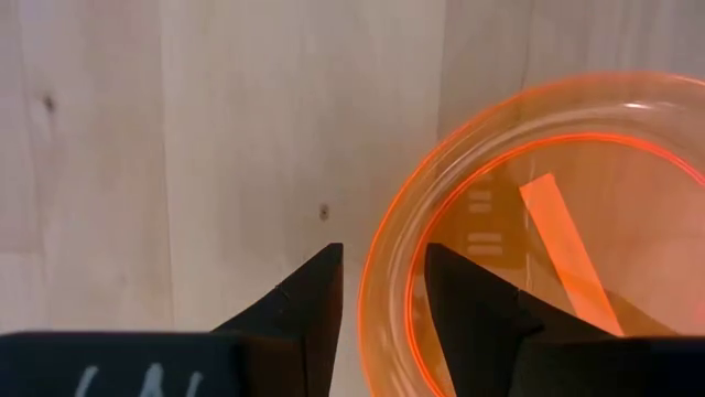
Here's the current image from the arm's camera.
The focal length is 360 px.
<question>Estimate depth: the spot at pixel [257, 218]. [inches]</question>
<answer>5.1 in</answer>
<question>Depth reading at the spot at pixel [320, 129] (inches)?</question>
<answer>5.0 in</answer>
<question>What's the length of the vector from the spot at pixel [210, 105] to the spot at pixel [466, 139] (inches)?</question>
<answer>3.6 in</answer>
